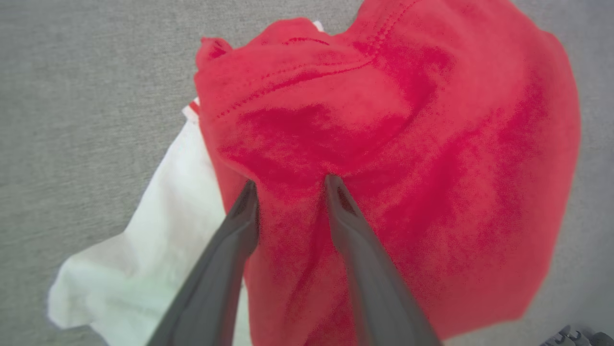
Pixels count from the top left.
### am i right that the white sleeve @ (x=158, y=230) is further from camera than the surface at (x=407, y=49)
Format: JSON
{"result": false}

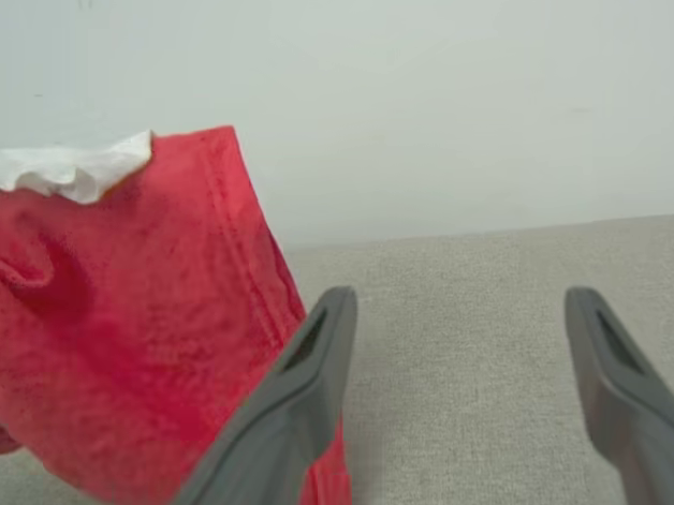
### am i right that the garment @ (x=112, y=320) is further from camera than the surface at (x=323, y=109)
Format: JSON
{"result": false}

